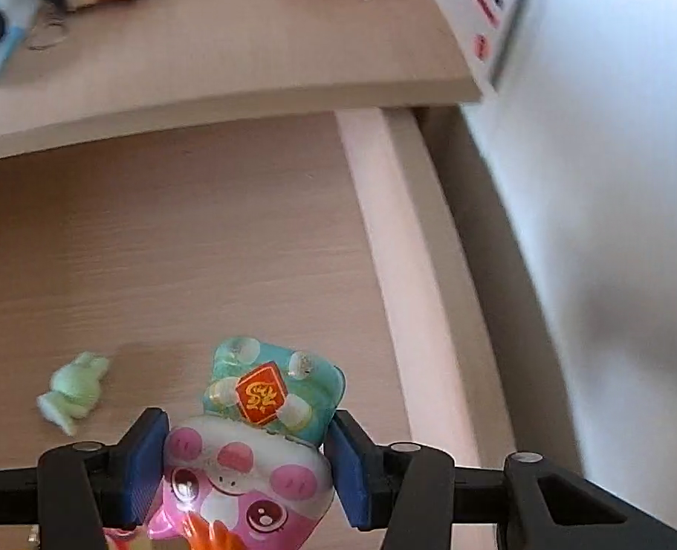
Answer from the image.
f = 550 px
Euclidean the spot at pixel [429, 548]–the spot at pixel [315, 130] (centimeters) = 38.2
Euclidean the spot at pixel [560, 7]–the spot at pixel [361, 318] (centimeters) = 22.0
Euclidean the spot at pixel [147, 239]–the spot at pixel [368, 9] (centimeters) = 21.0
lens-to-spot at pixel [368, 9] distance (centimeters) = 32.1
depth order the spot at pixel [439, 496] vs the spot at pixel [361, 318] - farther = spot at pixel [361, 318]
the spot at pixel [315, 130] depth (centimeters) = 41.7
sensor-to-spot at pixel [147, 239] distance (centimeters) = 35.4
